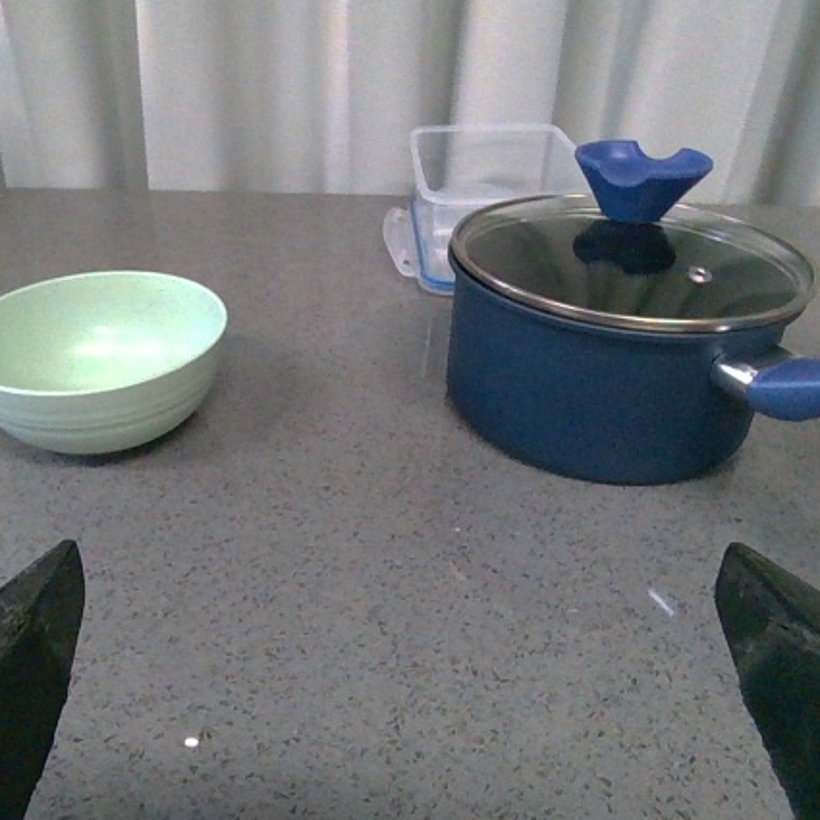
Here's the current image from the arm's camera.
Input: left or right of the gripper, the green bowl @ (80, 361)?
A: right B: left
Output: B
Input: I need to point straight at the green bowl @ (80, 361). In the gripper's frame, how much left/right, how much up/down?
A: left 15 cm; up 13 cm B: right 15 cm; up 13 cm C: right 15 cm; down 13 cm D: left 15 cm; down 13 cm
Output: D
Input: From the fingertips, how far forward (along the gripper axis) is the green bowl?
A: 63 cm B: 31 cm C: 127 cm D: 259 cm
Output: B
